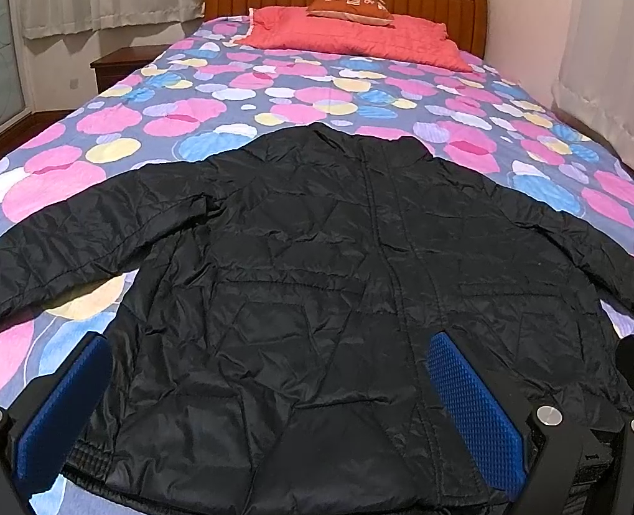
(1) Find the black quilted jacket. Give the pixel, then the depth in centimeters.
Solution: (302, 274), 37.3 cm
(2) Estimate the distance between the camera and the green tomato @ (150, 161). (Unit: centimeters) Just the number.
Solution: can't see any green tomato
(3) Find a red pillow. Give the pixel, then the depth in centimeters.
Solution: (351, 34), 128.7 cm
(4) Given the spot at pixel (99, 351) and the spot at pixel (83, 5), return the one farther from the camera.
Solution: spot at pixel (83, 5)
